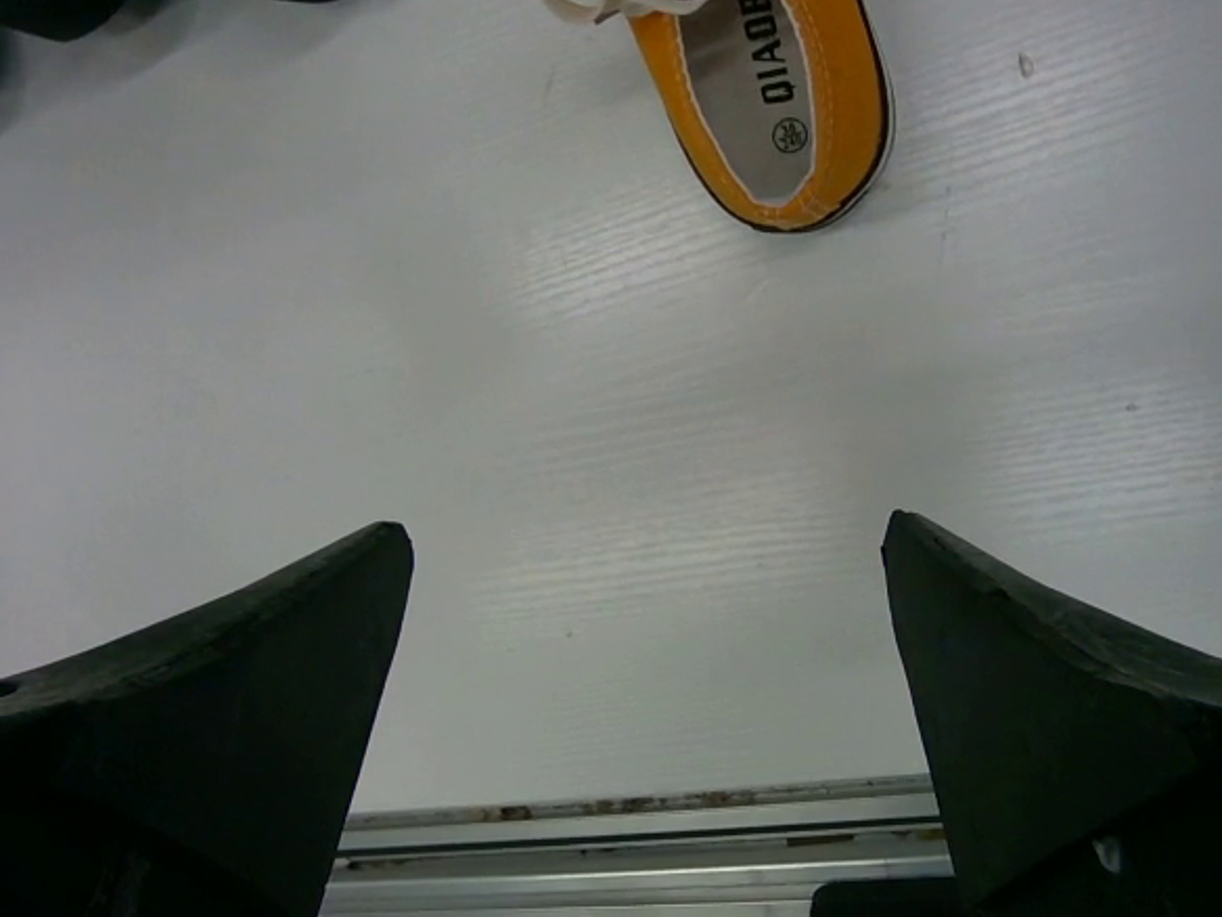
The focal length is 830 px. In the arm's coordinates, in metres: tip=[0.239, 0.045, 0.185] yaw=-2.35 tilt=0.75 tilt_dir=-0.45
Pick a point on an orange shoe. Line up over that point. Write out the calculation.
Orange shoe: pixel (741, 7)
Going straight down, the gripper lands at: (790, 405)
Error right in the picture: about -0.008 m
Error up in the picture: about 0.125 m
Picture right, in the arm's axes = (cos(yaw), sin(yaw)) = (cos(-2.35), sin(-2.35)) = (-0.703, -0.711)
Picture up, in the arm's axes = (-sin(yaw), cos(yaw)) = (0.711, -0.703)
Move = error right * picture right + error up * picture up = -0.008 * (-0.703, -0.711) + 0.125 * (0.711, -0.703) = (0.094, -0.082) m
New position = tip + move = (0.239, 0.045) + (0.094, -0.082) = (0.333, -0.037) m
Distance to move = sqrt(0.094^2 + (-0.082)^2) = 0.125 m
Lined up before moving (within 0.02 m)? 0.125 >= 0.02, so no
